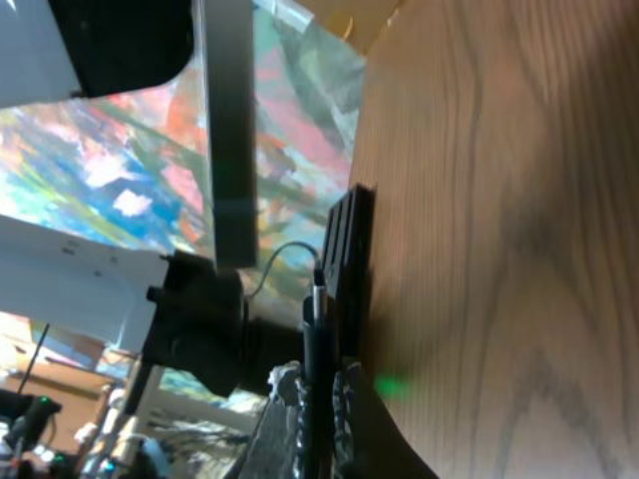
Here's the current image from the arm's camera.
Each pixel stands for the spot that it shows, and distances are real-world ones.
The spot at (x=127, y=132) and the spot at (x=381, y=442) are one hundred ten centimetres apart.
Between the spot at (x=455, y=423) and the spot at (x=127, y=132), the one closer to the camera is the spot at (x=455, y=423).
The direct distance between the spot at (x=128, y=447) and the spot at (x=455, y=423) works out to one hundred twenty-eight centimetres.
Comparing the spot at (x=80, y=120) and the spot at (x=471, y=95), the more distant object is the spot at (x=80, y=120).
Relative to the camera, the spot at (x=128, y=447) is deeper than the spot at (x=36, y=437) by twenty-four centimetres.
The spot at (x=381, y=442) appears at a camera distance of six centimetres.
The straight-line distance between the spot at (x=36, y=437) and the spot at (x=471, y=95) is one hundred eighteen centimetres.
